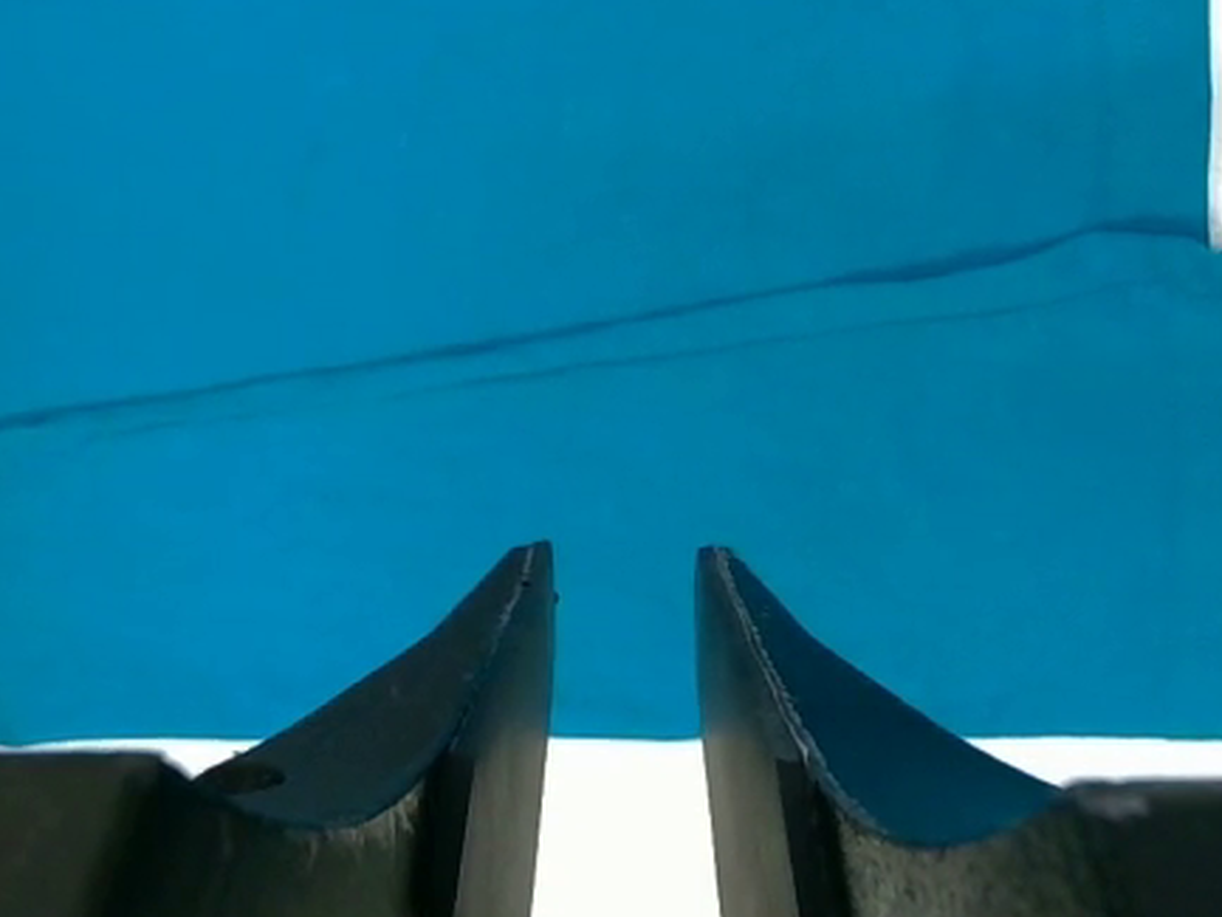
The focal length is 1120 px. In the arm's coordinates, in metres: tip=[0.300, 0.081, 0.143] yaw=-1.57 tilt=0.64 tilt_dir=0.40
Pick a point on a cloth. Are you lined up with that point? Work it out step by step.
Cloth: pixel (173, 74)
Going straight down, the gripper lands at: (775, 358)
Gap right in the image ≈ -0.156 m
Gap up in the image ≈ 0.066 m
Image right, in the arm's axes = (cos(yaw), sin(yaw)) = (cos(-1.57), sin(-1.57)) = (0.001, -1.000)
Image up, in the arm's axes = (-sin(yaw), cos(yaw)) = (1.000, 0.001)
Move = gap right × image right + gap up × image up = -0.156 × (0.001, -1.000) + 0.066 × (1.000, 0.001) = (0.066, 0.156) m
Target = tip + move = (0.300, 0.081) + (0.066, 0.156) = (0.366, 0.237) m
Distance to move = √(0.066² + 0.156²) = 0.169 m
Lined up (within 0.02 m)? 0.169 ≥ 0.02, so no
